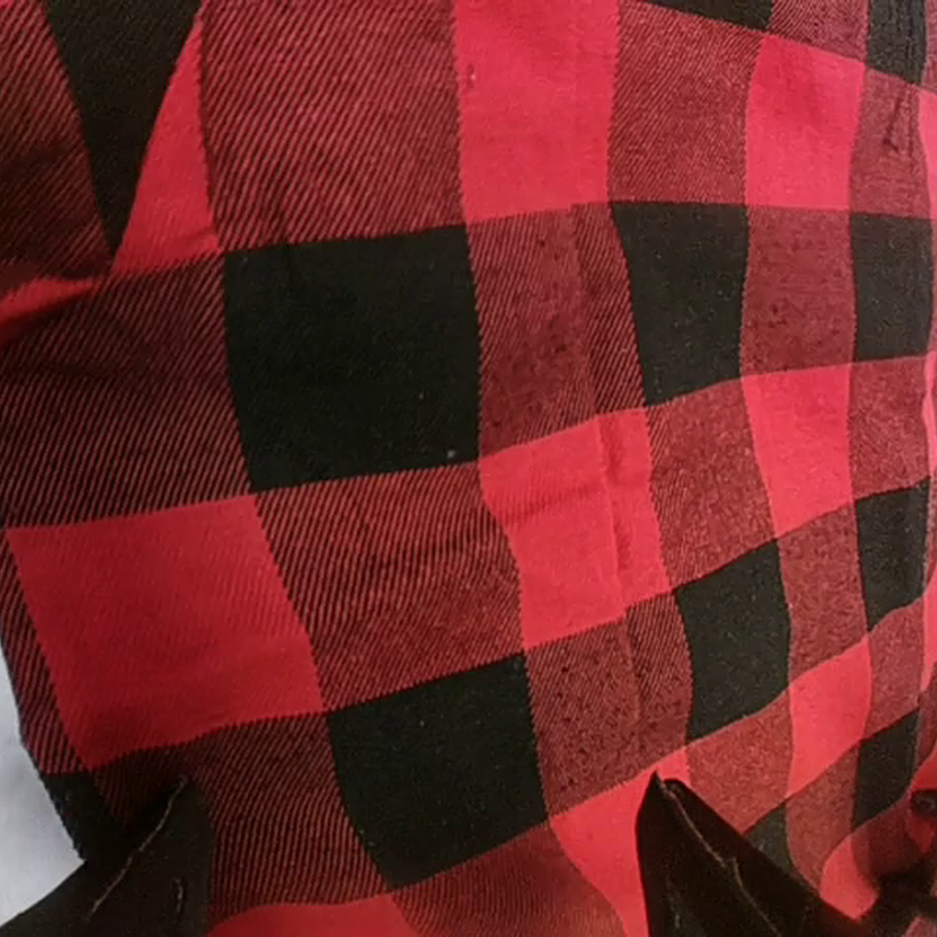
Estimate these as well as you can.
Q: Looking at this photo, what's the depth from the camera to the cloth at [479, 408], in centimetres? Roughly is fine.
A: 11
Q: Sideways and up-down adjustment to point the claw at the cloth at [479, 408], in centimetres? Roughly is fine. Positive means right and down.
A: 1, -5
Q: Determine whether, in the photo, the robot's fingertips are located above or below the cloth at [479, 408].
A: below
